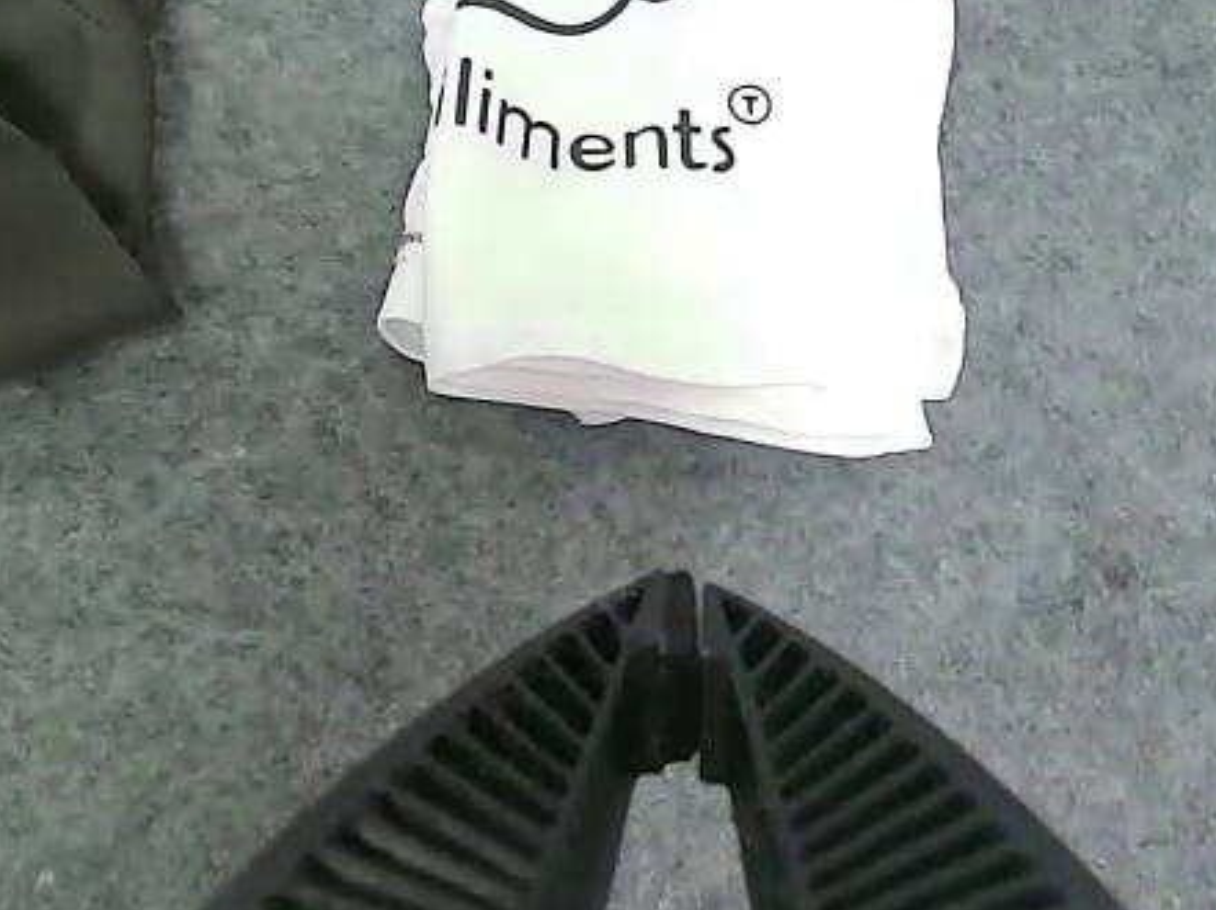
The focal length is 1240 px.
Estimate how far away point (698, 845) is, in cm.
30.4
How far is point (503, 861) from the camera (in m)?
0.091
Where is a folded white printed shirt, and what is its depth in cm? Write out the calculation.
Pixel: (710, 191)
Endpoints: (428, 101), (939, 173)
Span in pixels = √((939 − 428)² + (173 − 101)²) = 516 px
Real span ≈ 14.1 cm
Distance = focal length × real span / span in pixels = 1240 × 14.1 / 516 = 33.9 cm
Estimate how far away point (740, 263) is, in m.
0.320
